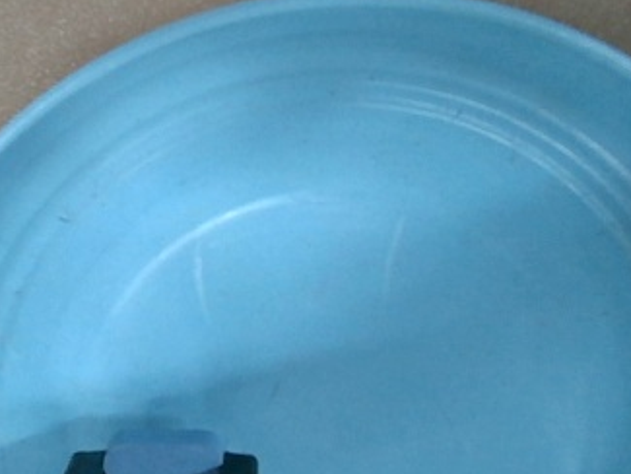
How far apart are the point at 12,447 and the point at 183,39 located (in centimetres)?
10.3

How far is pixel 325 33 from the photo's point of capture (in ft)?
0.472

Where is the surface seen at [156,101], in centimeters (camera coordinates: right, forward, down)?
(-3.2, 14.9, -2.7)

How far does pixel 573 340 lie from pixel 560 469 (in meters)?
0.032

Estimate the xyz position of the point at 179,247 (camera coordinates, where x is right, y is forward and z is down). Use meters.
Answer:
(-0.030, 0.165, 0.002)

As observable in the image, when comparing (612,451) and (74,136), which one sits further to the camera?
(612,451)

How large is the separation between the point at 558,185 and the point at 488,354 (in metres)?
0.040

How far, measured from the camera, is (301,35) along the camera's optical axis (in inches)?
5.63

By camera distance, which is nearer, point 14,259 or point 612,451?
point 14,259

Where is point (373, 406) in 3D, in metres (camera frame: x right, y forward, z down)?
(0.013, 0.177, 0.039)

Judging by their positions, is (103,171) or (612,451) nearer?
(103,171)

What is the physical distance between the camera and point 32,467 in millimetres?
171

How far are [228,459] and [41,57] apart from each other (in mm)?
95

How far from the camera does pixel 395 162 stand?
0.540 feet

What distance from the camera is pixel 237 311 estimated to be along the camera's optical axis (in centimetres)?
16.9

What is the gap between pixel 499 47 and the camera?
14.5cm

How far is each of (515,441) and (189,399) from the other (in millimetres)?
76

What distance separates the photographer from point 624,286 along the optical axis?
6.87 inches

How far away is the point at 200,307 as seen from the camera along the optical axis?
16.8 centimetres

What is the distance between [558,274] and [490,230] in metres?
0.018

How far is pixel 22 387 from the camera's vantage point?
166mm
